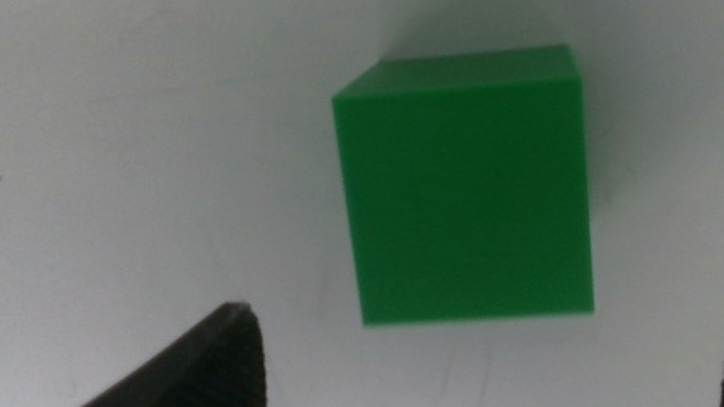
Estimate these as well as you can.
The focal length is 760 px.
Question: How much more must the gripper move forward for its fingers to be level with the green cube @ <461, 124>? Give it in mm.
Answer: Still 34 mm.

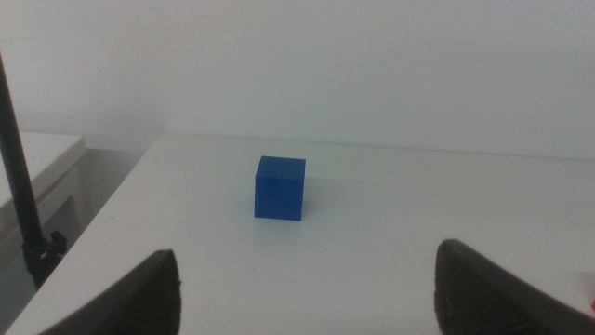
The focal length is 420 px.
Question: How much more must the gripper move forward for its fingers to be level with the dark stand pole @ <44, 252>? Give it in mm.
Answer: Still 293 mm.

